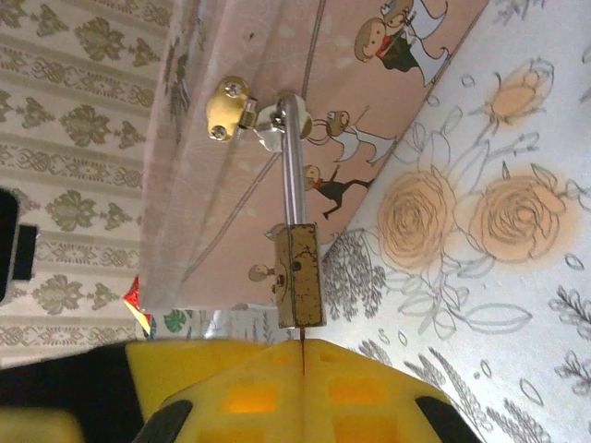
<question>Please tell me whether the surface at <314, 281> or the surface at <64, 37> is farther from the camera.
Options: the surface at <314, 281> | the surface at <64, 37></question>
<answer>the surface at <64, 37></answer>
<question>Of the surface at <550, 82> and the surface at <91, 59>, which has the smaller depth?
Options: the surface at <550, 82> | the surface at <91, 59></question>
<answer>the surface at <550, 82></answer>
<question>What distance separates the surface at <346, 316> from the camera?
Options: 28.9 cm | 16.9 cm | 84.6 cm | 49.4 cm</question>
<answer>16.9 cm</answer>
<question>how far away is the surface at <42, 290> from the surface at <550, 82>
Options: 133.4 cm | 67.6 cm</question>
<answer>67.6 cm</answer>
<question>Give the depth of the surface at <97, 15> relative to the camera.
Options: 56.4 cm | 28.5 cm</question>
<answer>56.4 cm</answer>
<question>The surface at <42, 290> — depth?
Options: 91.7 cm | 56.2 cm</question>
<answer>56.2 cm</answer>
